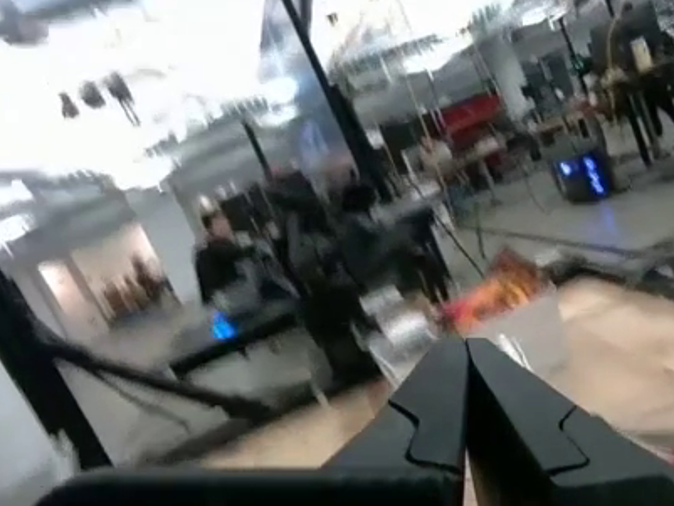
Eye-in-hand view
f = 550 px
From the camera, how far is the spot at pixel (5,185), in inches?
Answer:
Depth: 176.4 inches.
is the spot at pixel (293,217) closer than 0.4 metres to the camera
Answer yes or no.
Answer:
No
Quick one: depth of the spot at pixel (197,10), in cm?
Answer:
Approximately 412.0 centimetres.
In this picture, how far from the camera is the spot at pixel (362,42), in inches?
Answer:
Estimated at 193.0 inches.
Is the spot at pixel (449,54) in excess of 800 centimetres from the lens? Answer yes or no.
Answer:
No
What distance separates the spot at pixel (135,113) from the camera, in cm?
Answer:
429.9 centimetres, roughly.
